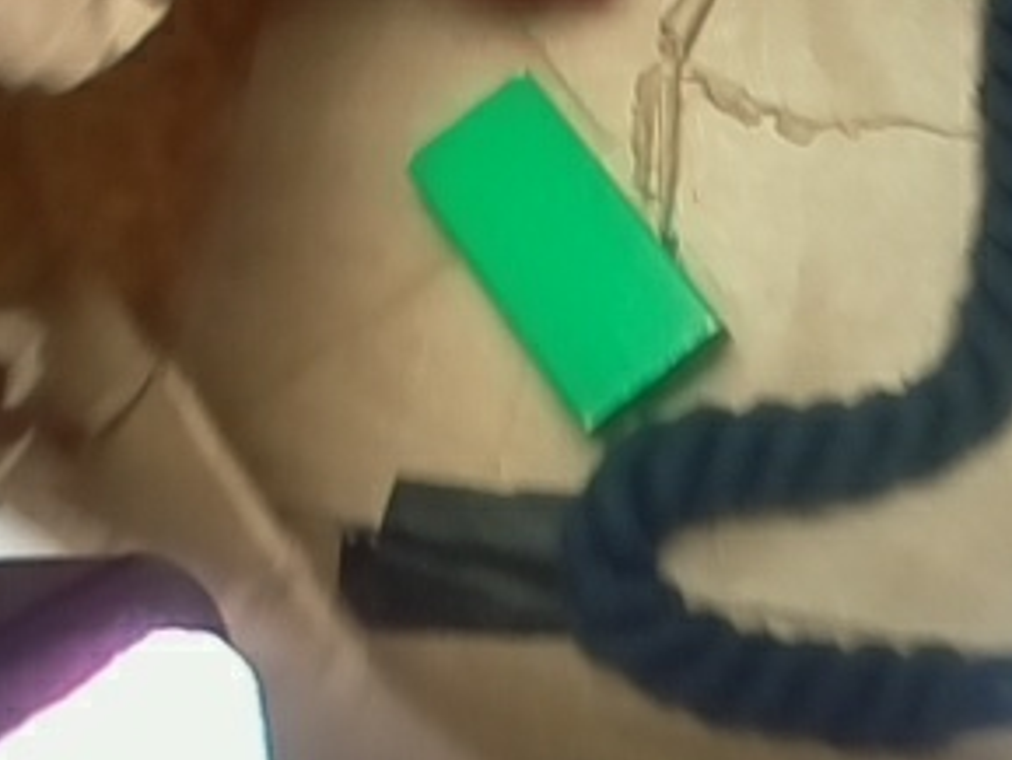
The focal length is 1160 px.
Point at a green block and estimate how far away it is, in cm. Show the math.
Location: (565, 250)
Endpoints: (466, 113), (660, 388)
Apparent size = sqrt((660 - 466)^2 + (388 - 113)^2) = 337 px
True size ≈ 6.0 cm
Distance from the camera = focal length * true size / apparent size = 1160 * 6.0 / 337 = 20.7 cm
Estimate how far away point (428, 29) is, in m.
0.228
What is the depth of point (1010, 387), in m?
0.201
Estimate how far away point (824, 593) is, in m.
0.201
